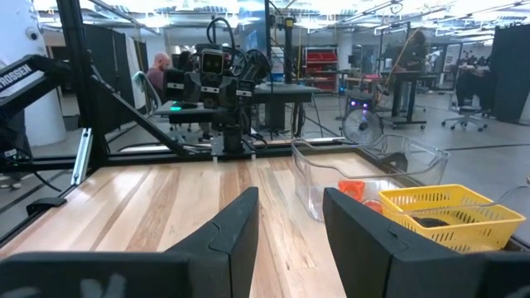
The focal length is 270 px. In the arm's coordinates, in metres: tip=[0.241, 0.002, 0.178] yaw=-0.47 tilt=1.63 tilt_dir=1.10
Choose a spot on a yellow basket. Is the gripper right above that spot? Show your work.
Yellow basket: pixel (481, 228)
Spot straight below the gripper: below the image
Offset right in the image ≈ 0.271 m
Offset up in the image ≈ 0.200 m
Image right, in the arm's axes = (cos(yaw), sin(yaw)) = (cos(-0.47), sin(-0.47)) = (0.892, -0.453)
Image up, in the arm's axes = (-sin(yaw), cos(yaw)) = (0.453, 0.892)
Move = offset right × image right + offset up × image up = 0.271 × (0.892, -0.453) + 0.200 × (0.453, 0.892) = (0.332, 0.056) m
New position = tip + move = (0.241, 0.002) + (0.332, 0.056) = (0.573, 0.058) m
Length of the move = √(0.332² + 0.056²) = 0.337 m
Lined up (within 0.02 m)? 0.337 ≥ 0.02, so no
